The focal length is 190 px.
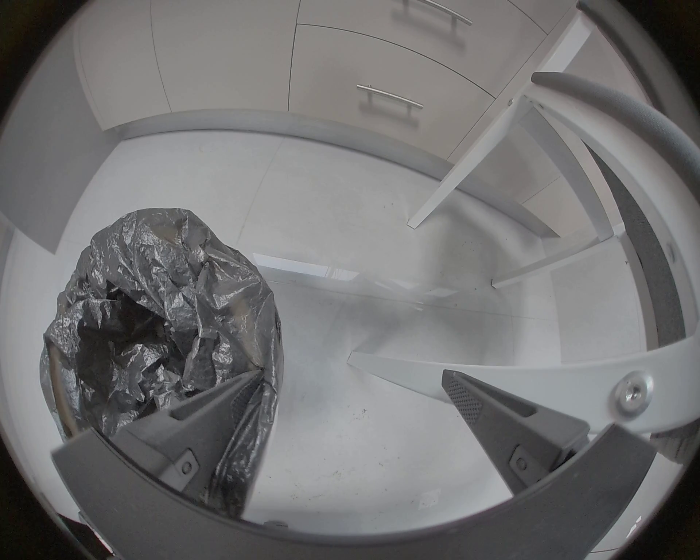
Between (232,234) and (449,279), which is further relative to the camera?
(449,279)

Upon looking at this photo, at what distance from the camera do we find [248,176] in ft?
1.354

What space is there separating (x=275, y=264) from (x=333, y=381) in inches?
10.13

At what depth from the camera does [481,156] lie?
0.242 m

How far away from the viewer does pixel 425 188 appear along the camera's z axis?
1.818ft

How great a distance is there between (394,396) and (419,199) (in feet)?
1.741

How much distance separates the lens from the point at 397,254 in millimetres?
447

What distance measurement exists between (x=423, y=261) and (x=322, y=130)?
476 millimetres

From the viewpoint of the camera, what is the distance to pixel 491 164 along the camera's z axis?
0.422 m

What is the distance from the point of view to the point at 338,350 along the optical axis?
34.9 cm

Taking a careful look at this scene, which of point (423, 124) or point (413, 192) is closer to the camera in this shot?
point (423, 124)

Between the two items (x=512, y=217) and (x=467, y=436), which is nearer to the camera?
(x=467, y=436)

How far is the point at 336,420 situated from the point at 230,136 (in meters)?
0.807

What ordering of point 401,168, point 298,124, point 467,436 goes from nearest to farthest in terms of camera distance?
1. point 467,436
2. point 298,124
3. point 401,168

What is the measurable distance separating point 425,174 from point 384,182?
0.193m

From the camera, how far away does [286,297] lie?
35.5 cm

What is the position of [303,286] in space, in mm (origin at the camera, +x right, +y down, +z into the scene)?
(-92, 12, 369)

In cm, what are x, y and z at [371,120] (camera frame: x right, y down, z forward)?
(5.6, -40.0, 38.5)

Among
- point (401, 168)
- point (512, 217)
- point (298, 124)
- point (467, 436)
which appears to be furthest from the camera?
point (512, 217)

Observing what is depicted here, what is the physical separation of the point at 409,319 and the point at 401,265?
0.418 ft

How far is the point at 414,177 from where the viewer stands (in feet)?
1.831

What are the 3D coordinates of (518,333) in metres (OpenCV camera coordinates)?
(0.564, 0.177, 0.486)

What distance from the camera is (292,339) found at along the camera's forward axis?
335 millimetres
